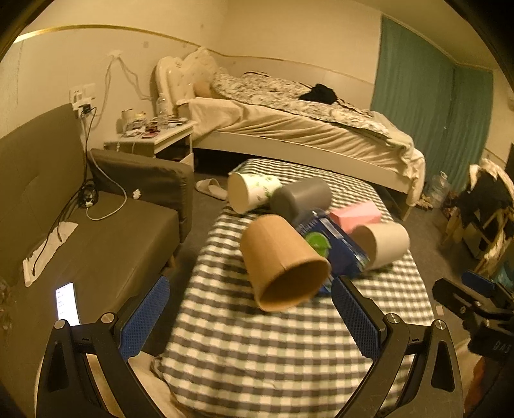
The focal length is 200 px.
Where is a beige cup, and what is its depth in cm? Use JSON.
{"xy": [249, 190], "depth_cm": 30.5}
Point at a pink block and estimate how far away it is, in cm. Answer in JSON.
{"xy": [361, 213], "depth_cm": 29.1}
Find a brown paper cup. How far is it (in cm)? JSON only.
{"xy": [293, 277], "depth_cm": 23.4}
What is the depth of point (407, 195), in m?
1.230
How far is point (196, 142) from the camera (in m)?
1.281
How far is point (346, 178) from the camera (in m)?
0.525
